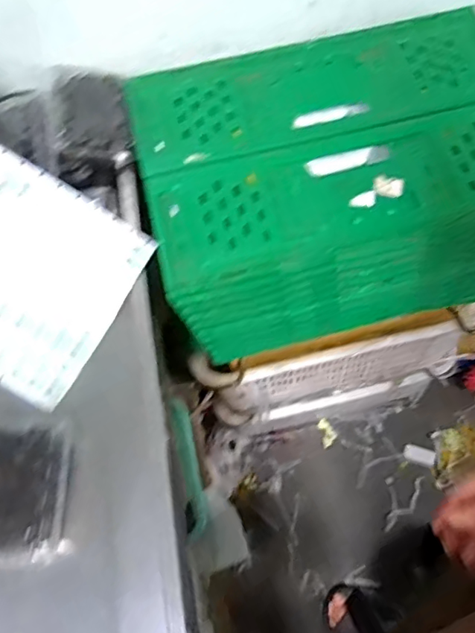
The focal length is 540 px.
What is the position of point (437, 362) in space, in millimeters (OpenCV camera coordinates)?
(481, 110, 1260)

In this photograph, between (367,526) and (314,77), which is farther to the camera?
(367,526)

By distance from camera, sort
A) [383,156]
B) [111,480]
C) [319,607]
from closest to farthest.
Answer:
[111,480] < [383,156] < [319,607]

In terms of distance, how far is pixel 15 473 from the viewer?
70.0 centimetres

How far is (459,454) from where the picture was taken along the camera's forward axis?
4.669 ft

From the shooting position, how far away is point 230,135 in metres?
0.826

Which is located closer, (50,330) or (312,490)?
(50,330)

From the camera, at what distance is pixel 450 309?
100.2 cm

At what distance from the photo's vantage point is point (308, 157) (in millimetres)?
811

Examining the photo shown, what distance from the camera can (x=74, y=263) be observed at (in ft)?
2.652

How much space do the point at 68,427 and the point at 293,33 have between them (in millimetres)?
709

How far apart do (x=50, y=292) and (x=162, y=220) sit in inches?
7.64

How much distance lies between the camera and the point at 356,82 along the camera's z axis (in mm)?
857

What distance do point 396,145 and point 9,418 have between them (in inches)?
26.38

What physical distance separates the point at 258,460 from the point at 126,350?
2.656 ft

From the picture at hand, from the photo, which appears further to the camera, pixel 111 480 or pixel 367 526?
pixel 367 526

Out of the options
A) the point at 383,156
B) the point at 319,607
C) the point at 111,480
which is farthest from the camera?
the point at 319,607

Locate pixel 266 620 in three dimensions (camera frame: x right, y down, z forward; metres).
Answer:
(0.073, 0.751, 1.321)

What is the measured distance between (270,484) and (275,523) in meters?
0.100

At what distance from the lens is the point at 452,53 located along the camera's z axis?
839 mm

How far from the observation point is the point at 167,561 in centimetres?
63.9

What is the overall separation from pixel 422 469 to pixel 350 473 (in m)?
0.201

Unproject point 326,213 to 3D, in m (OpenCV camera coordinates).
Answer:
(0.127, -0.145, 0.757)
